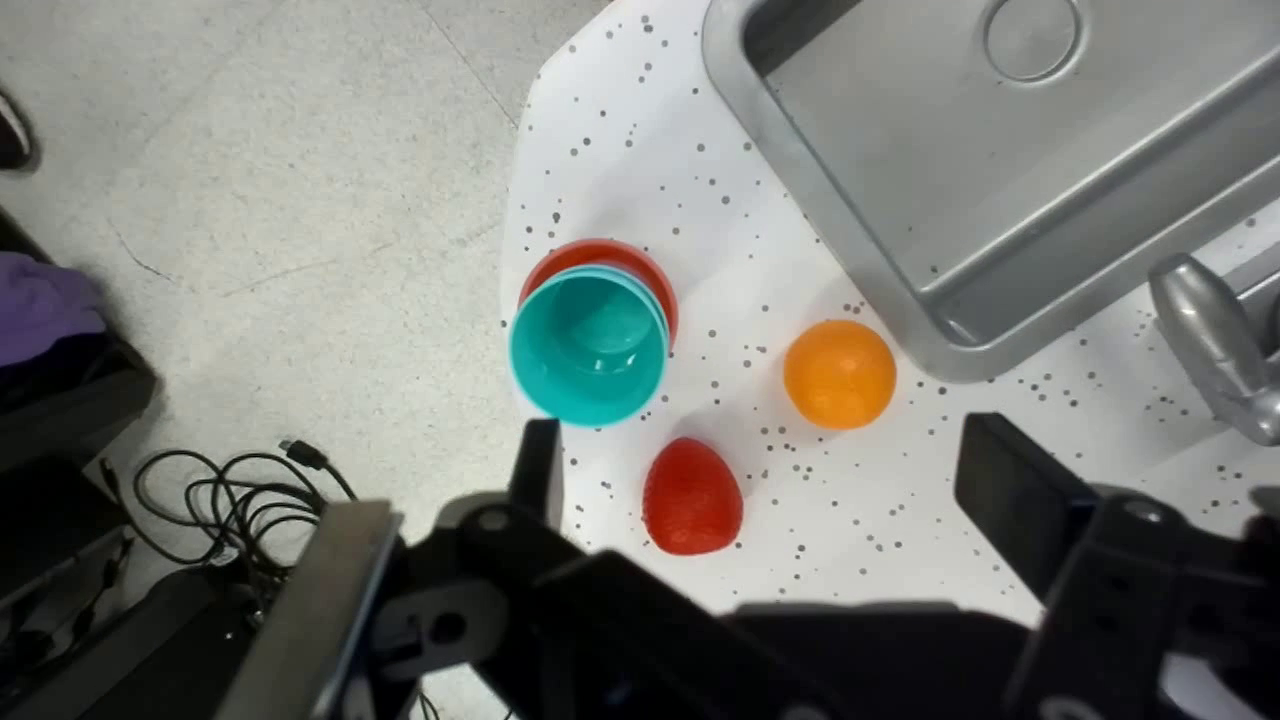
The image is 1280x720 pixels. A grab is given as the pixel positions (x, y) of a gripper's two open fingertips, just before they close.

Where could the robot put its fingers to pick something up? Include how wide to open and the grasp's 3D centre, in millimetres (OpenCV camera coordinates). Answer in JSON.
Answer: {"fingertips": [[761, 392], [910, 333]], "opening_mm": 62, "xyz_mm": [78, 2, 292]}

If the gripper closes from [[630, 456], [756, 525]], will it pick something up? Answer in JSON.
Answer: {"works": true}

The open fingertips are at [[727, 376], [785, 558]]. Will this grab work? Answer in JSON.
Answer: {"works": false, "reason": "slips"}

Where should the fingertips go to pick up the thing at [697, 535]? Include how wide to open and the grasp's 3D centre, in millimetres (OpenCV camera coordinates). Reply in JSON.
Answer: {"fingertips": [[623, 471], [768, 495]], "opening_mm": 63, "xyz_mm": [24, 53, 314]}

